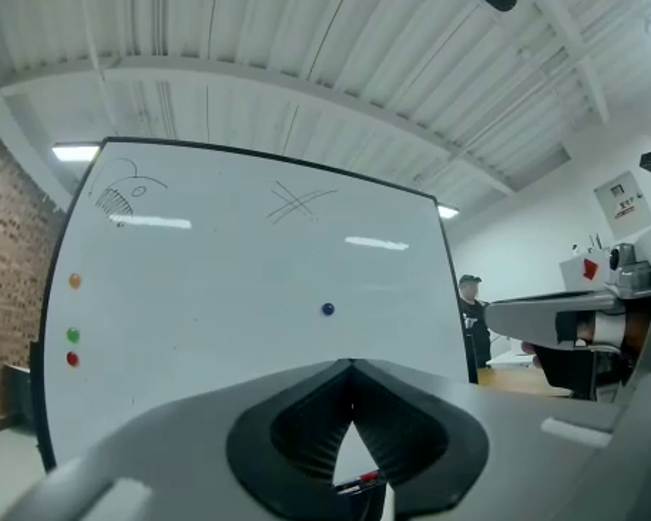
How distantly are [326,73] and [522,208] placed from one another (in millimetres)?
3108

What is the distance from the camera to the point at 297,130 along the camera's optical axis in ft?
5.84

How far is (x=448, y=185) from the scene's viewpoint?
8.413 ft

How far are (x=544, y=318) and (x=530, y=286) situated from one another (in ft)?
11.10

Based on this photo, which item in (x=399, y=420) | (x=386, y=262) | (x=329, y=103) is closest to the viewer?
(x=399, y=420)

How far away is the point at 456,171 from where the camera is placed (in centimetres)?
227.0

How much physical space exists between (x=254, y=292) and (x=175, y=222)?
9.62 inches

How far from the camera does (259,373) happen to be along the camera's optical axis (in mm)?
416

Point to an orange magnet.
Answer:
[73, 279]

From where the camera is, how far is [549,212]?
77.65 inches

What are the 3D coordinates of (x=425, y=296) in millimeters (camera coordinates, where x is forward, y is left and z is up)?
(631, -315, -117)

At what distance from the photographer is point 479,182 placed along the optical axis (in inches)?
96.48

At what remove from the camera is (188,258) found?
439 millimetres

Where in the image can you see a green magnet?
[73, 335]

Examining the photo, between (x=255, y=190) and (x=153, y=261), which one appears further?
(x=255, y=190)

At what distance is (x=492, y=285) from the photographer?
2.67 m

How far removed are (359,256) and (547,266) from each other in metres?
3.15

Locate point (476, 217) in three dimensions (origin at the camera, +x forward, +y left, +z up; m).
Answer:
(3.003, -2.482, 0.732)

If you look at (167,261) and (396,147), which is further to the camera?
(396,147)
